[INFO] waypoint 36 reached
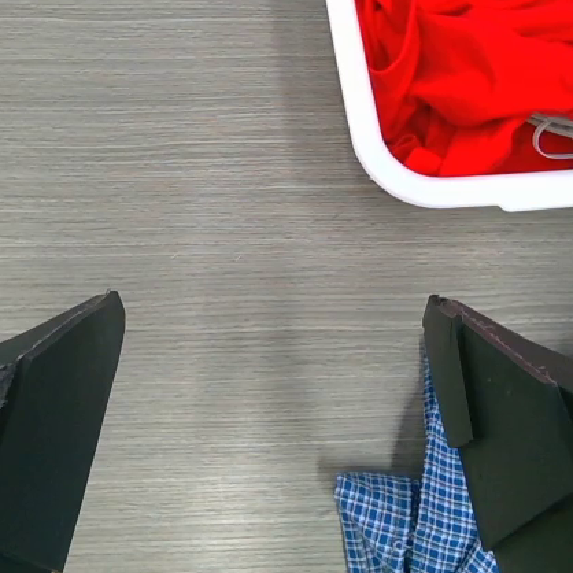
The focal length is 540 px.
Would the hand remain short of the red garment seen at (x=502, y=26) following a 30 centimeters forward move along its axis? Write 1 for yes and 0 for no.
0
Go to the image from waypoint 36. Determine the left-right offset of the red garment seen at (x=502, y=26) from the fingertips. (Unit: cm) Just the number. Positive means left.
-10.1
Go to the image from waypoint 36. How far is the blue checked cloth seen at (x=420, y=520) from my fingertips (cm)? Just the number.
17.3
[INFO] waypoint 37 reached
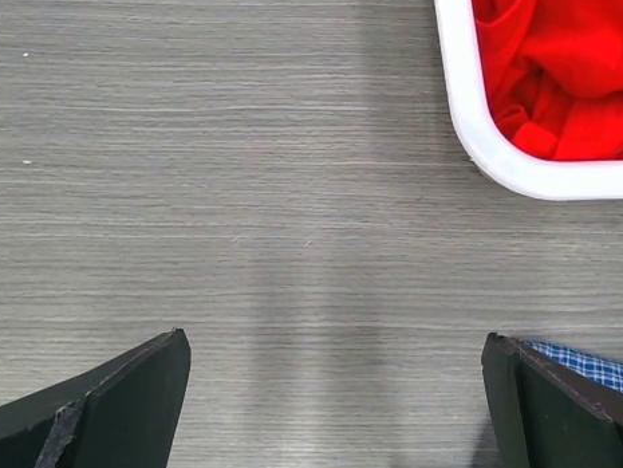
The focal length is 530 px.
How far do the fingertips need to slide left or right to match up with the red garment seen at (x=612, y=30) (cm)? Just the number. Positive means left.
-10.2
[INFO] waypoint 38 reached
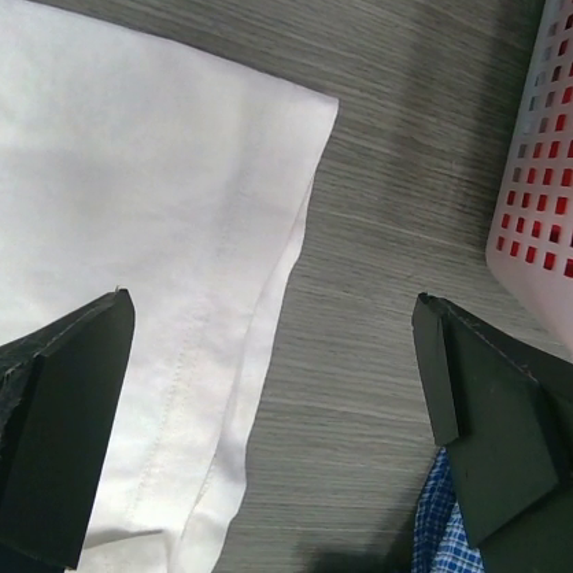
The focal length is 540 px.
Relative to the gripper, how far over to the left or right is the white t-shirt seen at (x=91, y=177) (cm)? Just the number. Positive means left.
7.1
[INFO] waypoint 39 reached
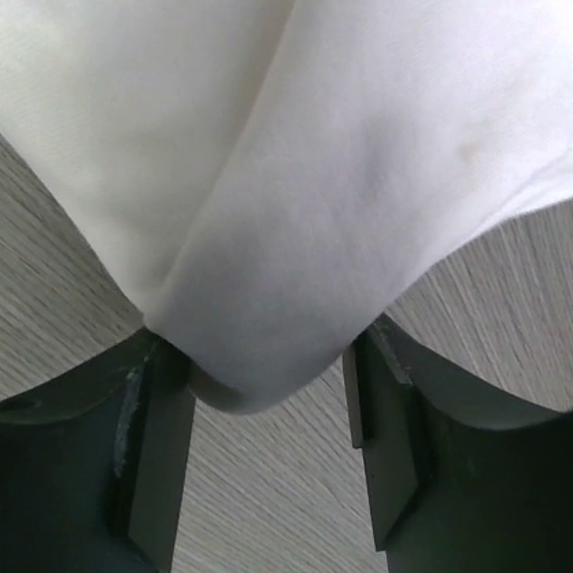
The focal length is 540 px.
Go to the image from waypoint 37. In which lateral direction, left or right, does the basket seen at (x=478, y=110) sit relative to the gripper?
right
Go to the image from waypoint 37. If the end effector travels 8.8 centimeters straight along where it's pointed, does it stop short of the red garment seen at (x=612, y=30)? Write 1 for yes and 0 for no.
1
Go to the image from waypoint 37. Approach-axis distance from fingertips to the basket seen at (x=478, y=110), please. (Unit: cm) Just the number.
8.6
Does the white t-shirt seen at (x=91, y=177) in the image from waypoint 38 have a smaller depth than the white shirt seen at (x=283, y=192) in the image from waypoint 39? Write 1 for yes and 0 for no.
0
